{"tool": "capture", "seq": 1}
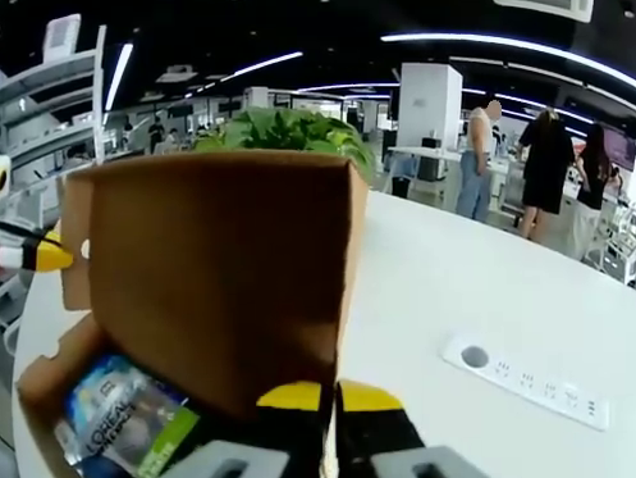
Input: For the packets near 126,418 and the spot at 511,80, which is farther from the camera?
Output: the spot at 511,80
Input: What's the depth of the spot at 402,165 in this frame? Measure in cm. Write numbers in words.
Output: four hundred seven centimetres
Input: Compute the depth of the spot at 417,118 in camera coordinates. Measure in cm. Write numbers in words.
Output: four hundred seventy-eight centimetres
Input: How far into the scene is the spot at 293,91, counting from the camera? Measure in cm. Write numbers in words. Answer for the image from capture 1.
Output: five hundred sixty centimetres
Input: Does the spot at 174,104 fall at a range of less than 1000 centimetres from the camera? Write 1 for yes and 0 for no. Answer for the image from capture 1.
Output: 1
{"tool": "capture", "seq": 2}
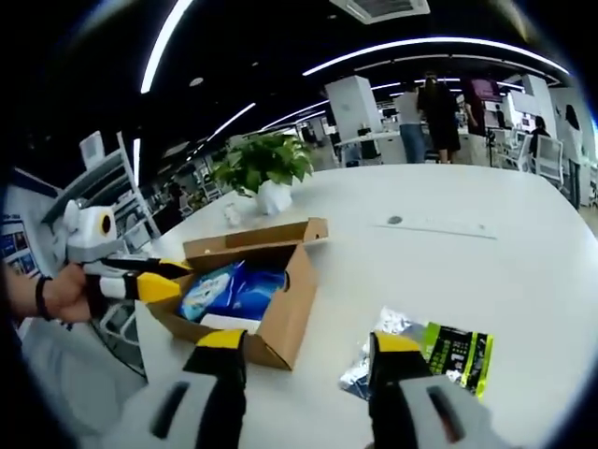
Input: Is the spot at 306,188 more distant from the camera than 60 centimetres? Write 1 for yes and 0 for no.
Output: 1
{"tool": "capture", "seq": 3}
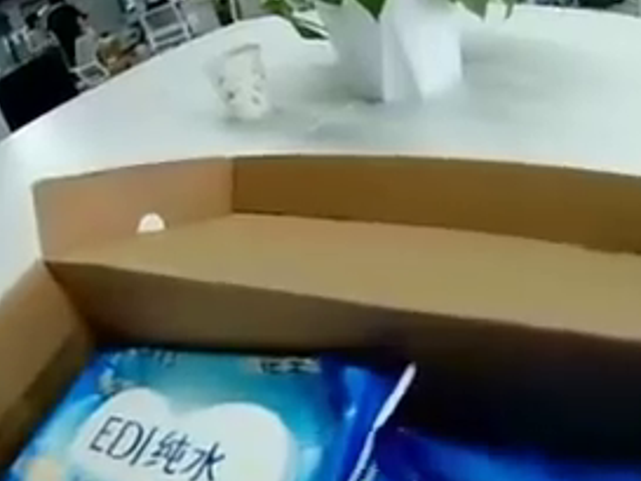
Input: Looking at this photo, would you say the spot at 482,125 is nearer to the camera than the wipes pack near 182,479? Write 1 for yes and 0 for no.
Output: 0
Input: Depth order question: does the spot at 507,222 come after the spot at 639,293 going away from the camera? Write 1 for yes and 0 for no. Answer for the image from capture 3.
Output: 1
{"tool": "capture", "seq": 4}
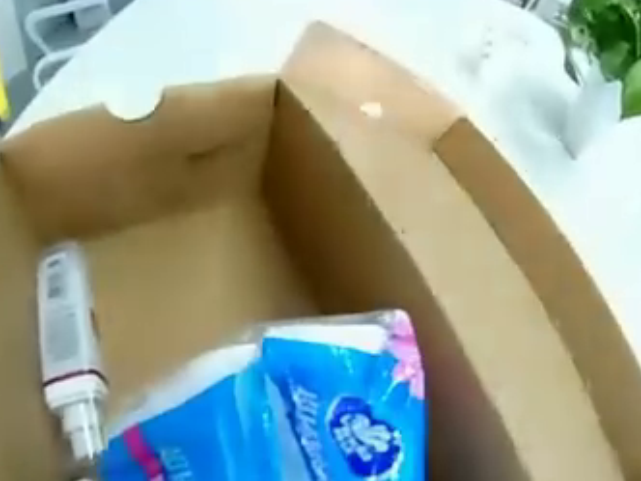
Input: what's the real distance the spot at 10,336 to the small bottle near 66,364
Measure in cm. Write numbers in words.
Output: three centimetres
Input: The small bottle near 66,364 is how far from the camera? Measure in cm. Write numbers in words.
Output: fifteen centimetres
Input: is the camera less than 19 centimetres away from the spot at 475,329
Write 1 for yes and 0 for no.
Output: 1
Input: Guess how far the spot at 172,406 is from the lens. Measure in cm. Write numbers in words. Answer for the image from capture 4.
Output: eight centimetres
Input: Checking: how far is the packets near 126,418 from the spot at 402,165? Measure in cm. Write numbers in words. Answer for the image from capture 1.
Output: four hundred forty-two centimetres
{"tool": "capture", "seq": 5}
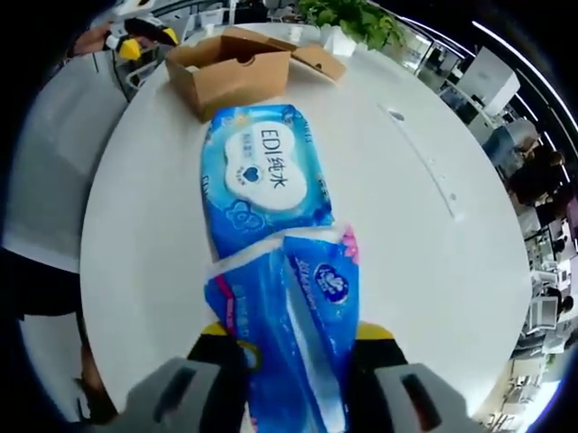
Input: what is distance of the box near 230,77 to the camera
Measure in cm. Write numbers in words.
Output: eighteen centimetres
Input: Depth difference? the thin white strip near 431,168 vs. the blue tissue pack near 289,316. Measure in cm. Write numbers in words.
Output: twenty centimetres
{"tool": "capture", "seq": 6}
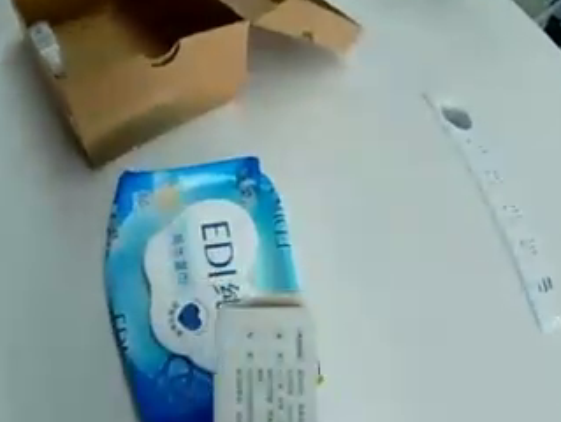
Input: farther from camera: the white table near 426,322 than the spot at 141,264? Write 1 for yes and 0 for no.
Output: 1
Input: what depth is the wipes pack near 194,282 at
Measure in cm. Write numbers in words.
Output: twenty-one centimetres
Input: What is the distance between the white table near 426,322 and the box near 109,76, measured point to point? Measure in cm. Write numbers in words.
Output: twenty-nine centimetres
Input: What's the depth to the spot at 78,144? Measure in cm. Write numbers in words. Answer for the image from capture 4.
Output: eighteen centimetres
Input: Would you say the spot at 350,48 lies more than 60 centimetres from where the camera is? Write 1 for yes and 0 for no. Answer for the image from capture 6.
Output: 0
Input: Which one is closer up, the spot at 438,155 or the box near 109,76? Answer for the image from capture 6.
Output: the box near 109,76
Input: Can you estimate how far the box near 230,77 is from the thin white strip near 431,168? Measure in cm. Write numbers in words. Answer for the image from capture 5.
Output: thirty-six centimetres
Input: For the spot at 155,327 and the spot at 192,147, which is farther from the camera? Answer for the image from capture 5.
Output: the spot at 192,147
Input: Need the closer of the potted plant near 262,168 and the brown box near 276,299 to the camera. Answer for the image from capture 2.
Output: the brown box
